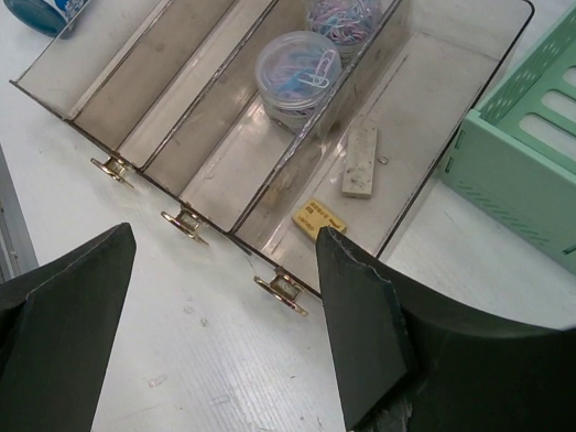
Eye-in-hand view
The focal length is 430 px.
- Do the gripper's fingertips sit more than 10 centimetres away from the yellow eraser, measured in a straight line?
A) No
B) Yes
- B) Yes
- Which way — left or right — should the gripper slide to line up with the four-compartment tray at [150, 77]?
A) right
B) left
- B) left
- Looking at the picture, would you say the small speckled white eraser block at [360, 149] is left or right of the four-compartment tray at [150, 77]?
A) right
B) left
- A) right
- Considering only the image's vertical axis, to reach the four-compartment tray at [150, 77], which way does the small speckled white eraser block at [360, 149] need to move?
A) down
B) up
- B) up
